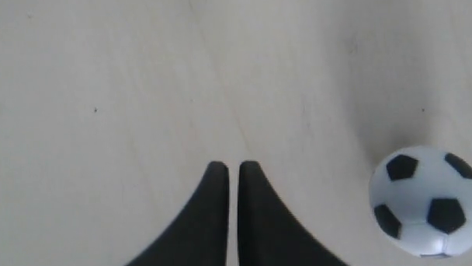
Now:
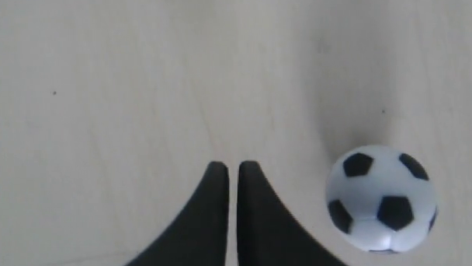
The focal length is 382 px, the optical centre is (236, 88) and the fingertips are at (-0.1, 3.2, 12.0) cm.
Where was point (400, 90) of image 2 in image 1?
[439, 87]
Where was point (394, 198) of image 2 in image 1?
[444, 200]
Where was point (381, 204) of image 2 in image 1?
[430, 207]
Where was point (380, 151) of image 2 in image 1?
[423, 152]
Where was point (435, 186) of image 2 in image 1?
out of view
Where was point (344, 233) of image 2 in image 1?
[393, 238]
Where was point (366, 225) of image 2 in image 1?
[416, 229]
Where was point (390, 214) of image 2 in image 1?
[441, 217]
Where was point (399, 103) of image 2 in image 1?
[440, 100]
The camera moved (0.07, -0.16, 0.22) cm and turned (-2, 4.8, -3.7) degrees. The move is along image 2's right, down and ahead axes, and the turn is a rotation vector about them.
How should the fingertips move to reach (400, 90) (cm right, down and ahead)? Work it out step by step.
Same point in image 1: (439, 87)
Lens distortion: small
Without the rotation = (439, 87) rotated by (2, -4.8, 3.7) degrees = (400, 86)
Parallax in y = 86 − 90 = -4 px, too small to triangulate
Depth ≈ 13.9 cm
Right of the camera = (x − centre x) × depth ÷ focal length = (400 − 236) × 13.9 ÷ 382 = 6.0 cm
Down from the camera = (y − centre y) × depth ÷ focal length = (90 − 88) × 13.9 ÷ 382 = 0.1 cm
From the fingertips = (right, down, depth) − fingertips = (6.0, 0.1, 13.9) − (-0.1, 3.2, 12.0) = (6.1, -3.1, 1.9) cm
Between the fingers? no
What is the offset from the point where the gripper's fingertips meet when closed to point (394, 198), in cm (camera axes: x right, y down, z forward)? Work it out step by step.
Same point in image 1: (444, 200)
Lens distortion: small
Without the rotation = (444, 200) rotated by (2, -4.8, 3.7) degrees = (396, 193)
Parallax in y = 193 − 198 = -5 px, too small to triangulate
Depth ≈ 11.1 cm
Right of the camera = (x − centre x) × depth ÷ focal length = (394 − 236) × 11.1 ÷ 382 = 4.6 cm
Down from the camera = (y − centre y) × depth ÷ focal length = (198 − 88) × 11.1 ÷ 382 = 3.2 cm
From the fingertips = (right, down, depth) − fingertips = (4.6, 3.2, 11.1) − (-0.1, 3.2, 12.0) = (4.7, 0.0, -0.9) cm
Between the fingers? maybe
